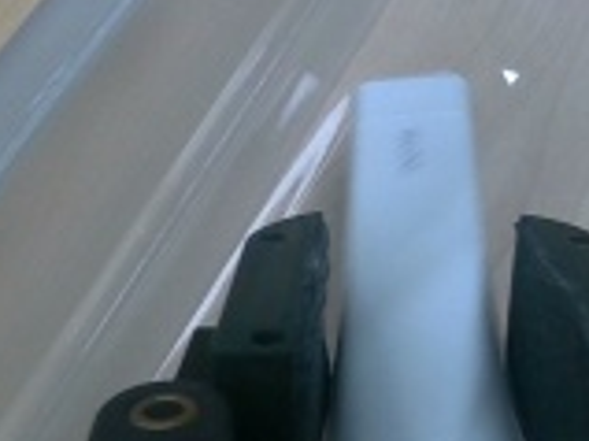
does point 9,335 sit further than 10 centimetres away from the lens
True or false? true
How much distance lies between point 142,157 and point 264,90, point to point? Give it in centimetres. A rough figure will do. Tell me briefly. The real-world distance between point 142,157 and point 264,90 is approximately 3 centimetres.
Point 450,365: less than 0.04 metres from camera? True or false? false
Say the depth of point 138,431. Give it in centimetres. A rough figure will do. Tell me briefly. The range from the camera to point 138,431 is 7 centimetres.
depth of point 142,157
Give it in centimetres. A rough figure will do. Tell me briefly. The camera sees point 142,157 at a depth of 16 centimetres.
